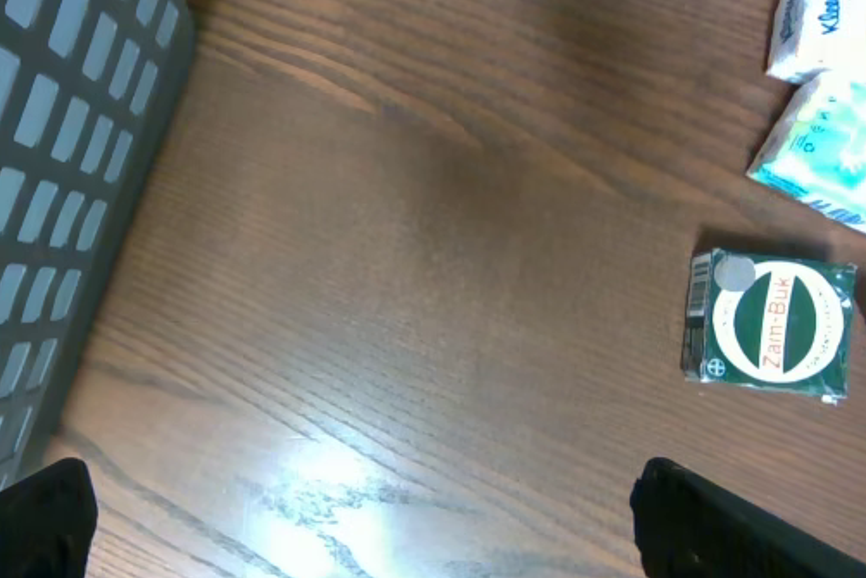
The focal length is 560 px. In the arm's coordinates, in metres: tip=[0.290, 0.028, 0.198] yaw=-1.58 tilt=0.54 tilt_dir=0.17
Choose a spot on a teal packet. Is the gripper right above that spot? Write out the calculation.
Teal packet: pixel (830, 157)
Going straight down, the gripper lands at: (395, 387)
Error right in the image ~ 0.199 m
Error up in the image ~ 0.110 m
Image right, in the arm's axes = (cos(yaw), sin(yaw)) = (cos(-1.58), sin(-1.58)) = (-0.009, -1.000)
Image up, in the arm's axes = (-sin(yaw), cos(yaw)) = (1.000, -0.009)
Move = error right * image right + error up * image up = 0.199 * (-0.009, -1.000) + 0.110 * (1.000, -0.009) = (0.108, -0.200) m
Target = tip + move = (0.290, 0.028) + (0.108, -0.200) = (0.398, -0.172) m
Length of the move = sqrt(0.108**2 + (-0.200)**2) = 0.227 m
Lined up (within 0.02 m)? 0.227 >= 0.02, so no
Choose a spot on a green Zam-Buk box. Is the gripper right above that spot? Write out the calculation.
Green Zam-Buk box: pixel (770, 302)
Going straight down, the gripper lands at: (395, 387)
Error right in the image ~ 0.174 m
Error up in the image ~ 0.044 m
Image right, in the arm's axes = (cos(yaw), sin(yaw)) = (cos(-1.58), sin(-1.58)) = (-0.009, -1.000)
Image up, in the arm's axes = (-sin(yaw), cos(yaw)) = (1.000, -0.009)
Move = error right * image right + error up * image up = 0.174 * (-0.009, -1.000) + 0.044 * (1.000, -0.009) = (0.042, -0.174) m
Target = tip + move = (0.290, 0.028) + (0.042, -0.174) = (0.332, -0.146) m
Length of the move = sqrt(0.042**2 + (-0.174)**2) = 0.179 m
Lined up (within 0.02 m)? 0.179 >= 0.02, so no
